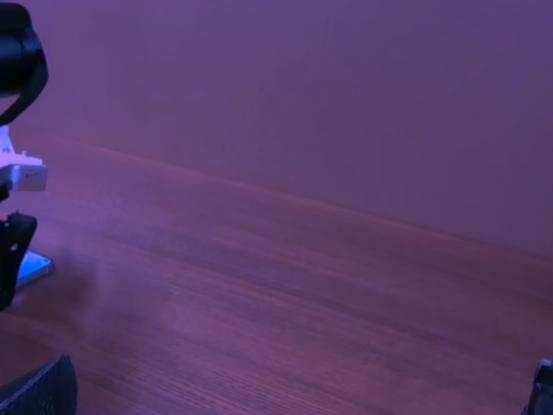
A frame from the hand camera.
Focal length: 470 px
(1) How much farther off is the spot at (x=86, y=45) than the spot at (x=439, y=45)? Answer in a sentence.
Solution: It's 18.3 centimeters farther away.
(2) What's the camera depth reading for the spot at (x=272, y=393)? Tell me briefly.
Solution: Roughly 33.2 centimeters.
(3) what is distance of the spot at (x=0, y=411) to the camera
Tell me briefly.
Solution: About 7.4 centimeters from the camera.
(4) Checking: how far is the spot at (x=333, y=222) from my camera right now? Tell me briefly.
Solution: Close to 59.5 centimeters.
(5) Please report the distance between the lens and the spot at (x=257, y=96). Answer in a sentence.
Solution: The camera is 63.9 centimeters from the spot at (x=257, y=96).
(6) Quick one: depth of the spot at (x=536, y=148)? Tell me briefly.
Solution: Looks like 52.9 centimeters.
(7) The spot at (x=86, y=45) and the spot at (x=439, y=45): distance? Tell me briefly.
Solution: approx 50.5 centimeters
